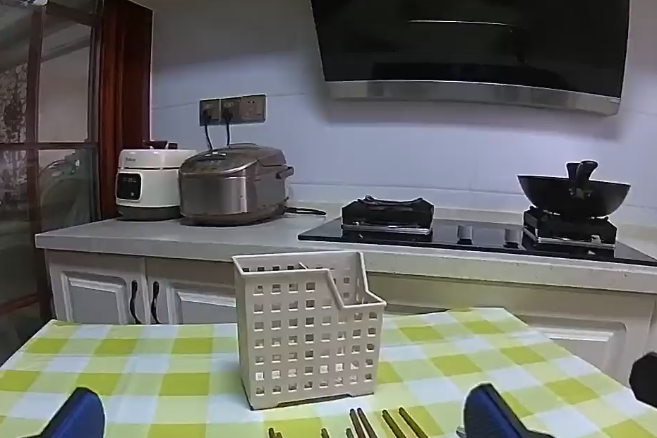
Q: is the white perforated utensil basket @ (x=312, y=315) down or up from the rice cooker in the frame
A: down
Q: Is the white perforated utensil basket @ (x=312, y=315) less than 4 inches in width? Answer yes or no.
A: no
Q: State whether the pot @ (x=578, y=197) lies to the right or left of the white perforated utensil basket @ (x=312, y=315) as seen in the image.
A: right
Q: If the rice cooker stays put, does the pot @ (x=578, y=197) need a nudge closer to the camera or farther from the camera to meet it?
A: farther
Q: If the pot @ (x=578, y=197) were pushed to the white perforated utensil basket @ (x=312, y=315), would it move closer to the viewer or farther from the viewer?
A: closer
Q: quick one: does the pot @ (x=578, y=197) move right or left to get to the rice cooker?
A: left
Q: Within the camera frame, is the white perforated utensil basket @ (x=312, y=315) situated up or down from the pot @ (x=578, y=197)?
A: down
